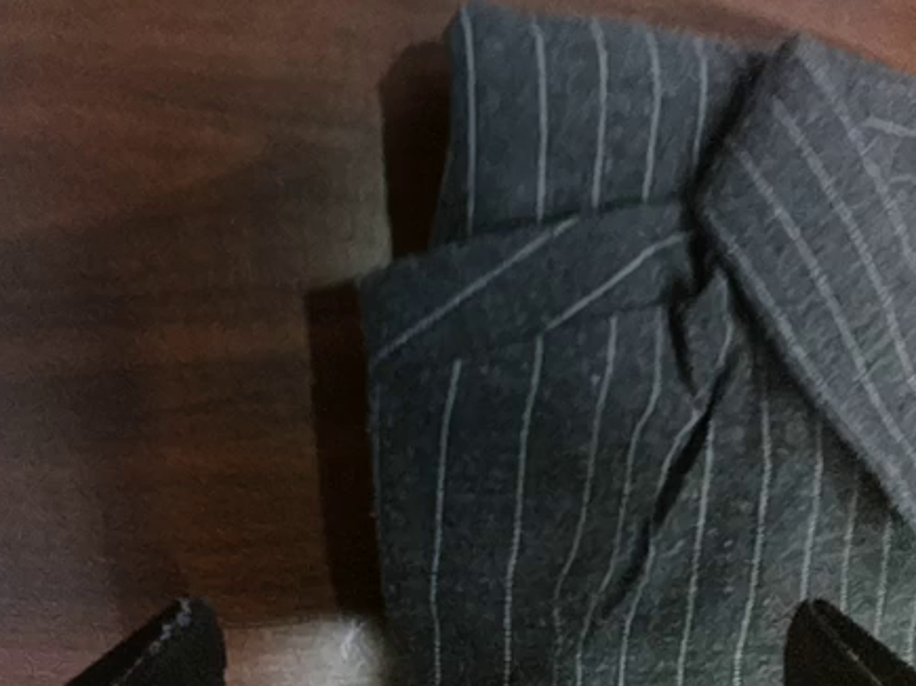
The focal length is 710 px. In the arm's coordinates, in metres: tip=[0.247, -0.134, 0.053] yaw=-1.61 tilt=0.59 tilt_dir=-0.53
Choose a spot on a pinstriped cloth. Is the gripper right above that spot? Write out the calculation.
Pinstriped cloth: pixel (691, 396)
Spot straight below the gripper: (472, 609)
Offset right in the picture ~ 0.039 m
Offset up in the picture ~ 0.036 m
Picture right, in the arm's axes = (cos(yaw), sin(yaw)) = (cos(-1.61), sin(-1.61)) = (-0.039, -0.999)
Picture up, in the arm's axes = (-sin(yaw), cos(yaw)) = (0.999, -0.039)
Move = offset right * picture right + offset up * picture up = 0.039 * (-0.039, -0.999) + 0.036 * (0.999, -0.039) = (0.034, -0.040) m
New position = tip + move = (0.247, -0.134) + (0.034, -0.040) = (0.281, -0.174) m
Distance to move = sqrt(0.034**2 + (-0.040)**2) = 0.052 m
Lined up (within 0.02 m)? 0.052 >= 0.02, so no
